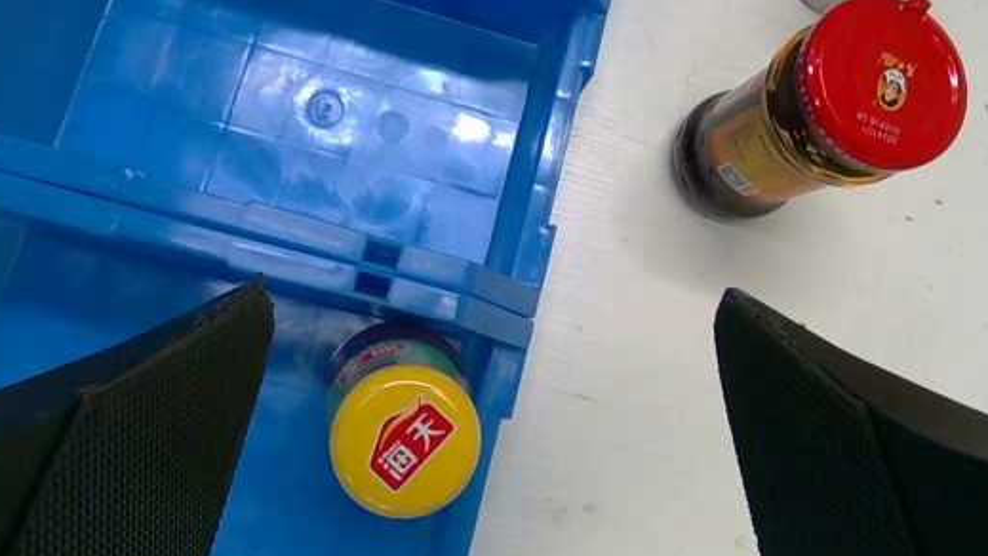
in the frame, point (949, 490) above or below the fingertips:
Below
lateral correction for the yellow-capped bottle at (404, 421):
Left by 0.8 inches
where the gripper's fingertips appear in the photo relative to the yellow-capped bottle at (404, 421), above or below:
Above
